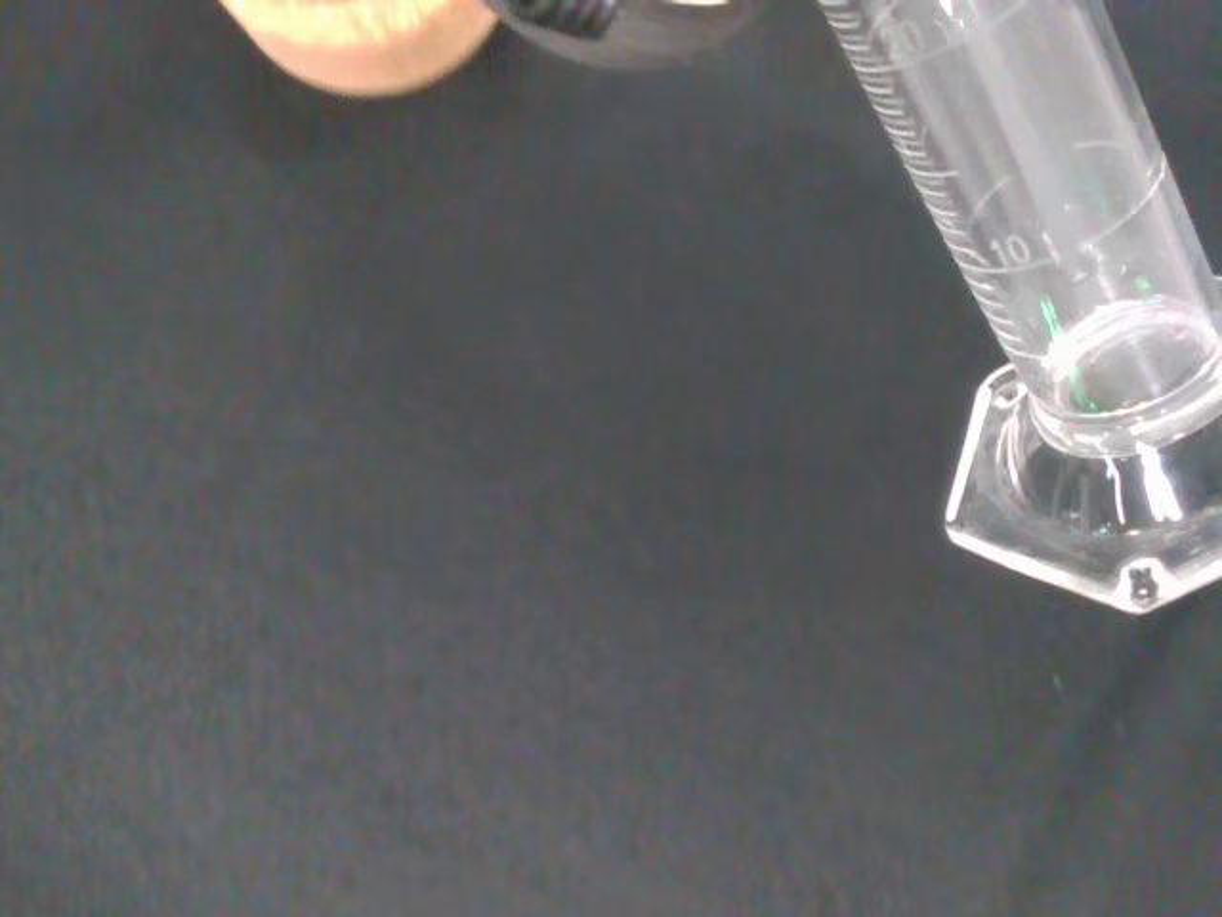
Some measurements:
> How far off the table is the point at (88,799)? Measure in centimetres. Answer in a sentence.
Measured up from the table, the point at (88,799) is at 0.0 cm.
